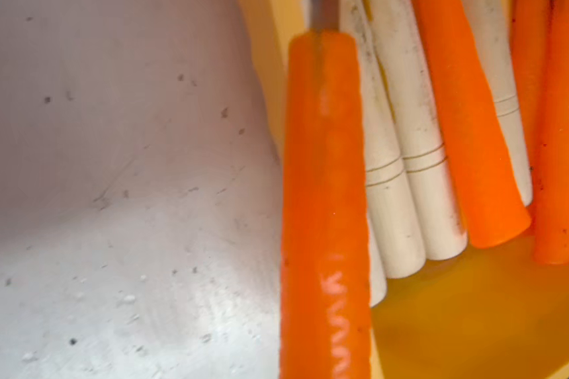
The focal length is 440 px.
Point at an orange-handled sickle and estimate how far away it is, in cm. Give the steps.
Pixel: (325, 313)
Edge pixels: (281, 314), (369, 316)
Size in the image = sqrt((369 - 281)^2 + (316 - 314)^2) = 88 px
Actual size: about 1.5 cm
Depth = focal length * actual size / size in the image = 440 * 1.5 / 88 = 7.5 cm
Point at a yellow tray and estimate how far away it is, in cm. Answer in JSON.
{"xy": [488, 327], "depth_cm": 20.4}
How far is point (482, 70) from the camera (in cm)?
19.2
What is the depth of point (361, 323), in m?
0.076
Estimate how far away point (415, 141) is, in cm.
18.8
